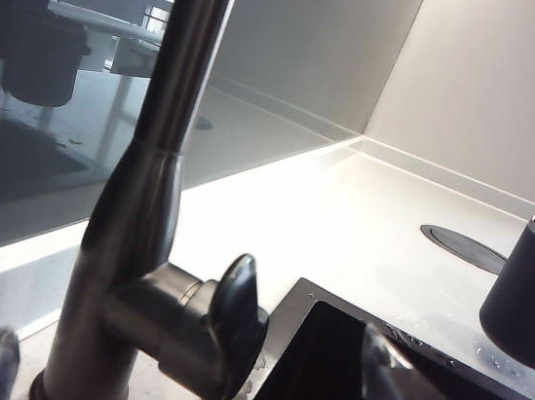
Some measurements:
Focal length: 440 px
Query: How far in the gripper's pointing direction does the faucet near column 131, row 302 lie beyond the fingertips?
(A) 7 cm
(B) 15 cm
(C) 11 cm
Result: (A) 7 cm
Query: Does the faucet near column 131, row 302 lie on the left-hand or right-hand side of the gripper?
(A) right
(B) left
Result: (B) left
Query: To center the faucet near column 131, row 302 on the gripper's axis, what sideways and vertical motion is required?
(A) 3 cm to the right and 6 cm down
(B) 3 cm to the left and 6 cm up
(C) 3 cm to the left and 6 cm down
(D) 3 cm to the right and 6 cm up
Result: (C) 3 cm to the left and 6 cm down
